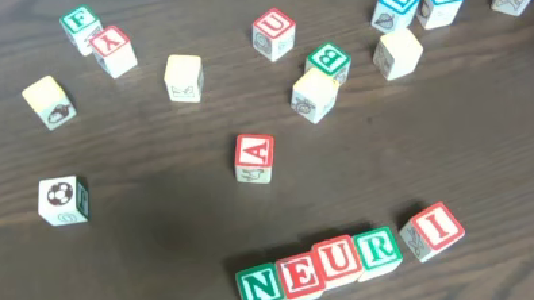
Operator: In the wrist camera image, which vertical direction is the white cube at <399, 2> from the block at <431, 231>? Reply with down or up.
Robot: up
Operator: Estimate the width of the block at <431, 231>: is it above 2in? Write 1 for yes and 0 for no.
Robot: 0
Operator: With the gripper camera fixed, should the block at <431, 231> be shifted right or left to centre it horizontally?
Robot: left
